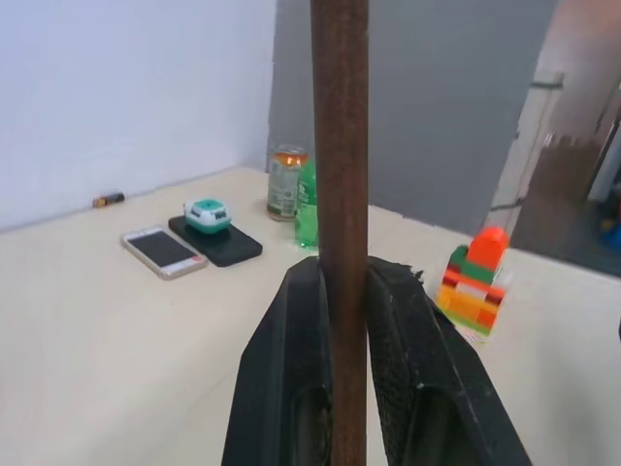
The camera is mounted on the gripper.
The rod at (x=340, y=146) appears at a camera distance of 8.6 centimeters.
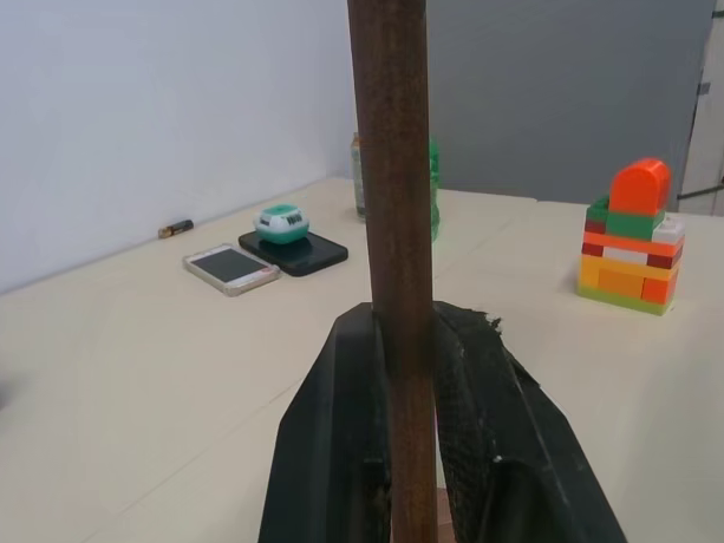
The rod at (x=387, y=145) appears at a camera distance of 8.0 centimeters.
